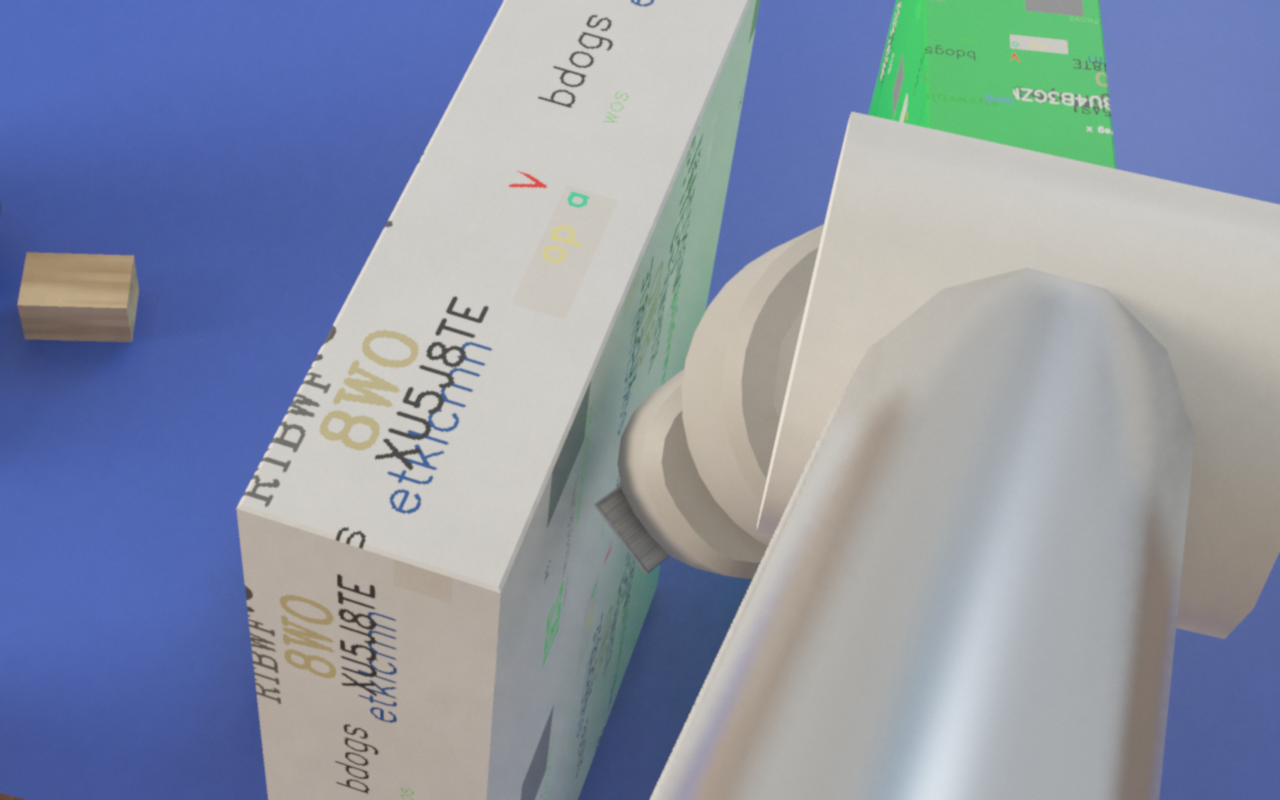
What's the spatial distance between the block at (78, 297) and the spot at pixel (611, 691)? Tell me briefly. Approximately 0.262 metres.
Estimate how far the spot at pixel (53, 99) lies from the spot at pixel (543, 770) in the physical scene. Tell me briefly. Best guess: 0.444 metres.
quick q: the spot at pixel (543, 770) farther from cam than the block at (78, 297)? No.
